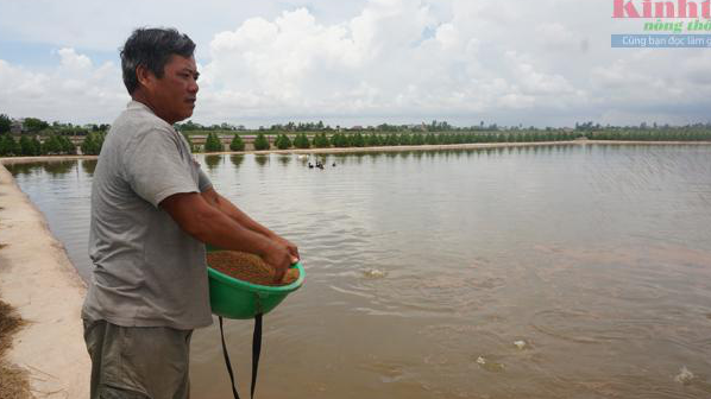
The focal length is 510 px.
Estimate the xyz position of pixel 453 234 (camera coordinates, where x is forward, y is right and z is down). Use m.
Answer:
(10.74, 2.08, 0.74)

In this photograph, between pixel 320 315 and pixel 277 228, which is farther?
pixel 277 228

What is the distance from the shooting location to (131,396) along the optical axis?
71.7 inches

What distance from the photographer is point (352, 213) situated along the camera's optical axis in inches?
531

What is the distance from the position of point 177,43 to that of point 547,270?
24.2 feet

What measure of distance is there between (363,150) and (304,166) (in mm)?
23495

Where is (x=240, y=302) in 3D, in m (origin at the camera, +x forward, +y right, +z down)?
(2.04, -0.46, 0.41)

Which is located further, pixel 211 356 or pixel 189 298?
pixel 211 356

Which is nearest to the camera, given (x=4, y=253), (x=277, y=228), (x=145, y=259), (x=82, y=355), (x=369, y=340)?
(x=145, y=259)

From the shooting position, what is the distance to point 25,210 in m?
12.9

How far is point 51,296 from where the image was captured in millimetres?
6030

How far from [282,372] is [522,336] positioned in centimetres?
261

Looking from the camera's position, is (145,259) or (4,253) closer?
(145,259)

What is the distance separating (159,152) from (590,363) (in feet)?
15.4

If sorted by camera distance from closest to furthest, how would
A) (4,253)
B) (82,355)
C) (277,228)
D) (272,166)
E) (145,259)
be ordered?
(145,259), (82,355), (4,253), (277,228), (272,166)

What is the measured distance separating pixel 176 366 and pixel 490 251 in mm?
8025

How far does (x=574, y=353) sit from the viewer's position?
201 inches

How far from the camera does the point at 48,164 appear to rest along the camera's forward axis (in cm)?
3547

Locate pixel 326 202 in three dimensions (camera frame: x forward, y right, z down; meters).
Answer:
(15.44, -0.88, 0.09)

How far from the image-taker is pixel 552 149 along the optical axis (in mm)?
65616

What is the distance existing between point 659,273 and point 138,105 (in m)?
8.27

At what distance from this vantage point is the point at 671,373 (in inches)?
186

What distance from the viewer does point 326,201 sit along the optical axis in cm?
1570
